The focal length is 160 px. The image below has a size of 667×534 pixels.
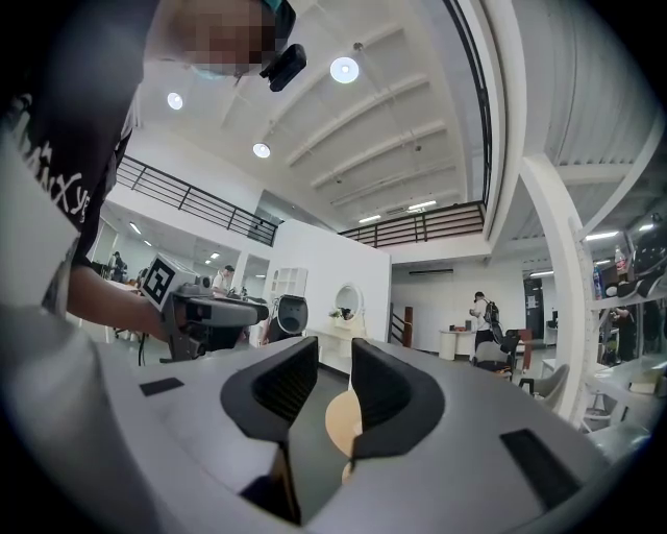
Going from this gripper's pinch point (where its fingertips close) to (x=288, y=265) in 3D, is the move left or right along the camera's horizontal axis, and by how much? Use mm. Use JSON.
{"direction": "left", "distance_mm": 1267}

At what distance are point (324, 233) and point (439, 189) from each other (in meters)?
5.660

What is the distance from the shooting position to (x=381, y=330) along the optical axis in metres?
2.141

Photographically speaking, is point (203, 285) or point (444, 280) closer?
point (203, 285)

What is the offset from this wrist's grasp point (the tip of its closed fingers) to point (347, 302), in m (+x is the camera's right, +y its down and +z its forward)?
(0.217, 0.664, 2.570)

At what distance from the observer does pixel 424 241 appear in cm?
361.4

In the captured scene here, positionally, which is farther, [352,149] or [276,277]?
[352,149]

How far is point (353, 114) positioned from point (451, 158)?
3.638m

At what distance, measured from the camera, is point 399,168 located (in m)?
5.279

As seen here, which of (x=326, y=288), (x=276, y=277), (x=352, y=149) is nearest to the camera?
(x=326, y=288)

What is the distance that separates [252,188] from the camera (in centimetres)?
505.2

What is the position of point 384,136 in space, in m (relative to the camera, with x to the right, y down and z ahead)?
(1.581, -4.085, 4.242)

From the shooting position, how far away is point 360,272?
2.676 metres

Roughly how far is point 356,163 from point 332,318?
5.455 meters

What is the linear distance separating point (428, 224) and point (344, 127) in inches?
156.85

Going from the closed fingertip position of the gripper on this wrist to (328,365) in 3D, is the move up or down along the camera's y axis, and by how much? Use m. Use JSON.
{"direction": "down", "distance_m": 1.795}

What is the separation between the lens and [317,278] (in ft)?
10.795

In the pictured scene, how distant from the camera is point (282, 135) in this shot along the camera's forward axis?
176.36 inches

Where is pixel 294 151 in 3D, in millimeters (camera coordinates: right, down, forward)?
(-1555, -4163, 5202)

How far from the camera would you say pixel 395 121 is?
368.1cm

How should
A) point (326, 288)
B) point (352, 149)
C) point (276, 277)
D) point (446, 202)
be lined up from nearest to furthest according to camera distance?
1. point (326, 288)
2. point (276, 277)
3. point (352, 149)
4. point (446, 202)

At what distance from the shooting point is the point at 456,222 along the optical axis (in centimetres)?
319.7

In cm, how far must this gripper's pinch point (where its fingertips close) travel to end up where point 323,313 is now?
296.5

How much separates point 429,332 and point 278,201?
24.848ft

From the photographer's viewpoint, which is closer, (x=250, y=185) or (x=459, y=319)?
(x=459, y=319)

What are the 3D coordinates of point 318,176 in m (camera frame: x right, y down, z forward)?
(-0.748, -3.717, 6.436)

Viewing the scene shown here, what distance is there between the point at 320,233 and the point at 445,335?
3988 millimetres
